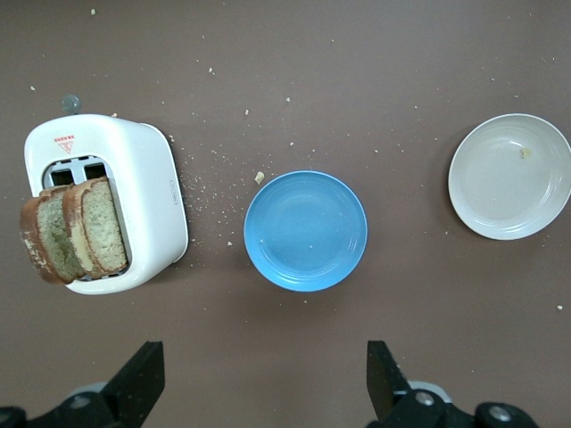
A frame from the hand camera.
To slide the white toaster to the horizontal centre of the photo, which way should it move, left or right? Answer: right
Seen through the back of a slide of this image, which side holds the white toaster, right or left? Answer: right
